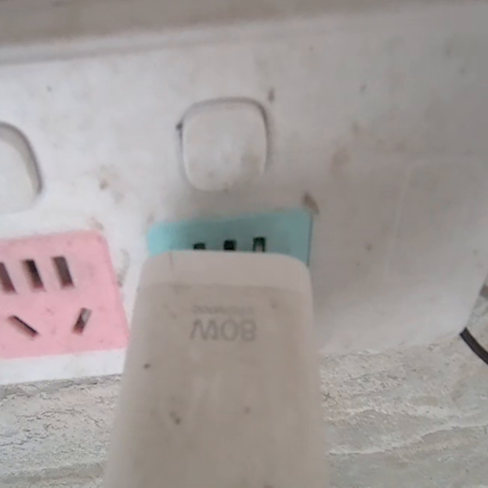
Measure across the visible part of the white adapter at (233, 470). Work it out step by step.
Actual span ≈ 3.3 cm
Opposite edges: (108, 456), (328, 481)
Span in the image = sqrt((328 - 108)^2 + (481 - 456)^2) = 221 px
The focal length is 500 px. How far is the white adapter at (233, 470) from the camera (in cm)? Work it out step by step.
Depth = focal length * actual span / span in the image = 500 * 3.3 / 221 = 7.5 cm
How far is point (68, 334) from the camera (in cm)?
12.0
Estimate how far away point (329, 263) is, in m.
0.111
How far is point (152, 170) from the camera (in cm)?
9.4
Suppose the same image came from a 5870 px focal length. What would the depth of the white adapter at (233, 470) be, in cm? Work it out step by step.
Depth = focal length * actual span / span in the image = 5870 * 3.3 / 221 = 87.7 cm
